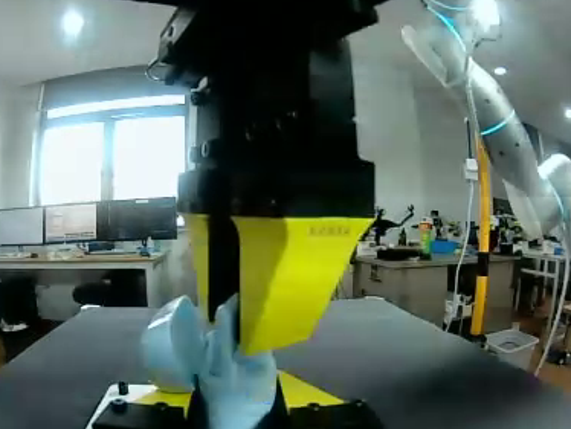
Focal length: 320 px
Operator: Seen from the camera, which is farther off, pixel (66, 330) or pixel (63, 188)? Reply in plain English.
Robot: Given pixel (66, 330) and pixel (63, 188), the farther one from the lens is pixel (63, 188).
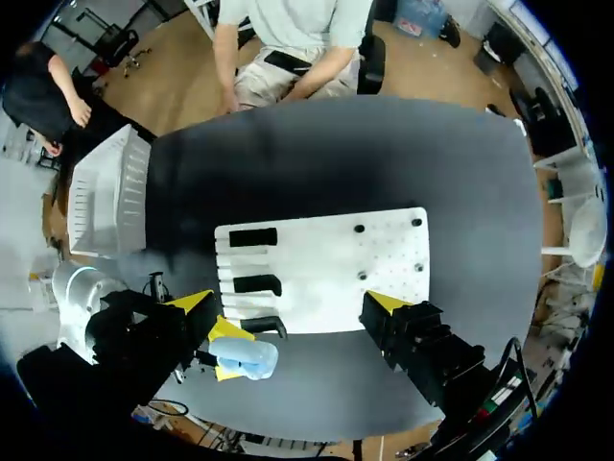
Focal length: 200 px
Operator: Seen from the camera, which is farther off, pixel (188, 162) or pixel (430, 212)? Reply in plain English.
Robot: Given pixel (188, 162) and pixel (430, 212), the farther one from the lens is pixel (188, 162).
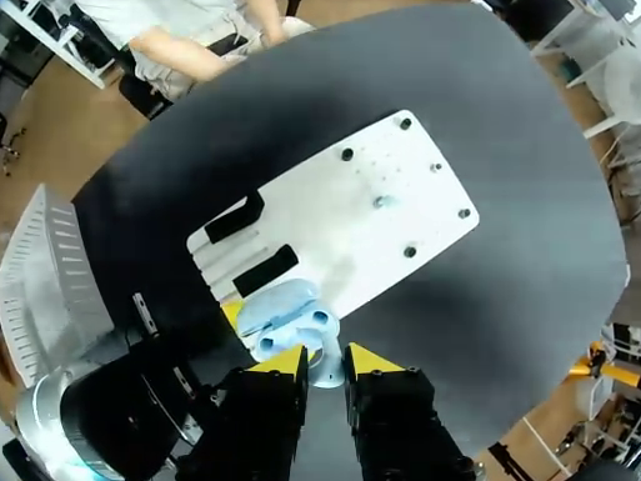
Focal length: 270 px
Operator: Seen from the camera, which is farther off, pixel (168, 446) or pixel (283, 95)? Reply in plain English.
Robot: Given pixel (168, 446) and pixel (283, 95), the farther one from the lens is pixel (283, 95).
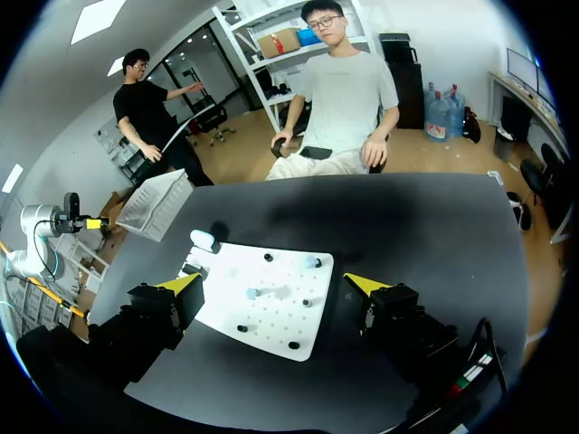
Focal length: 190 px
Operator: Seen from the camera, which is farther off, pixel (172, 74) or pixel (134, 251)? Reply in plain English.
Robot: Given pixel (172, 74) and pixel (134, 251), the farther one from the lens is pixel (172, 74).
